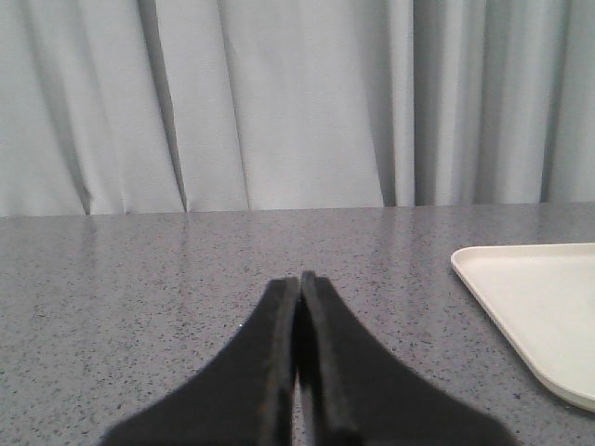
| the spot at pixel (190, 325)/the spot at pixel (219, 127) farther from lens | The spot at pixel (219, 127) |
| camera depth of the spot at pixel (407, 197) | 0.650 meters |
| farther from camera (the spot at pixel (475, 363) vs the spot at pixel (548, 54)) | The spot at pixel (548, 54) |
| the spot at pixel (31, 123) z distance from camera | 0.617 meters |
